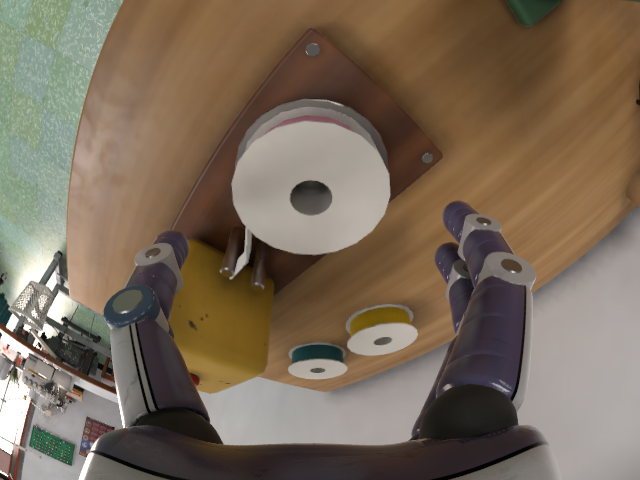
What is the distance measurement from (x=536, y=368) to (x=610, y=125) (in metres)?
0.326

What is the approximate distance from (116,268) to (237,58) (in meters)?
0.268

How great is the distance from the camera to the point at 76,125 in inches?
33.38

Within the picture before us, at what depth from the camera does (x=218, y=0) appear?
10.9 cm

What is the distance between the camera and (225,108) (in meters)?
0.158

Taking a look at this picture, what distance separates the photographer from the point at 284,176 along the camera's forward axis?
142mm

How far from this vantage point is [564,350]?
25.5 centimetres

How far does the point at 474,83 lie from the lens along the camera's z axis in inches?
5.72

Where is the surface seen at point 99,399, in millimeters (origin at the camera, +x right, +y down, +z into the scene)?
(-3323, 2404, 2715)

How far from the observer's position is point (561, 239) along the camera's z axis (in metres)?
0.251

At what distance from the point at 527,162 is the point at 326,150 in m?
0.185

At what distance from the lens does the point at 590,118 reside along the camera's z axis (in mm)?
146

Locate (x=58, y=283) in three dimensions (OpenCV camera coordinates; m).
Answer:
(-2.180, 0.363, 1.546)

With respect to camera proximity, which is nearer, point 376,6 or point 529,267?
point 529,267

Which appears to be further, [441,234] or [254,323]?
[441,234]

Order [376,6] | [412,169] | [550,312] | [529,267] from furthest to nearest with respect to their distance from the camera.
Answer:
[550,312], [412,169], [376,6], [529,267]

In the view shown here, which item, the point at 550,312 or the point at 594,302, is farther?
the point at 550,312

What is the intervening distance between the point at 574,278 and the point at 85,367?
361.6 cm

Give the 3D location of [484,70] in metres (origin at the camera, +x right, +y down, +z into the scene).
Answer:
(0.111, -0.114, 0.138)

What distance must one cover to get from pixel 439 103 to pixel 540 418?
40.7cm

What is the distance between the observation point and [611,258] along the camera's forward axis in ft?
0.791

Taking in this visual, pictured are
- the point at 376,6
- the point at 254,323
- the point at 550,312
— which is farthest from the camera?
the point at 550,312

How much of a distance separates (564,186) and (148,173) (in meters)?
0.385
